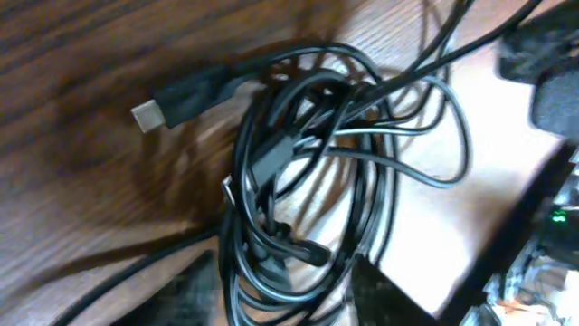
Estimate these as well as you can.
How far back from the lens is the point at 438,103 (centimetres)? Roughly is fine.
Approximately 18 centimetres.
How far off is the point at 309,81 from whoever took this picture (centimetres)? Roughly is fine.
Around 11 centimetres.
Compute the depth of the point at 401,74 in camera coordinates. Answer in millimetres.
Close to 147 millimetres.
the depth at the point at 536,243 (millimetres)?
The point at 536,243 sits about 335 millimetres away.
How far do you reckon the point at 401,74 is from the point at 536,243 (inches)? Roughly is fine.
approx 13 inches
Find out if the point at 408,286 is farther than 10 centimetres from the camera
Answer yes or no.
Yes.
